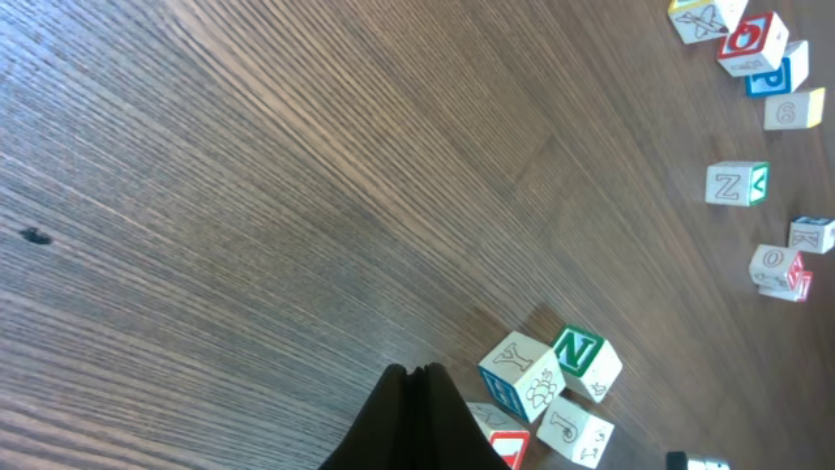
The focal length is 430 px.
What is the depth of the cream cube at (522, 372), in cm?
21.8
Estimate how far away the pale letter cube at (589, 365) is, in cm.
24.9
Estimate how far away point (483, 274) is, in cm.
22.6
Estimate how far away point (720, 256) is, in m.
0.37
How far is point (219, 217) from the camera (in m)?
0.15
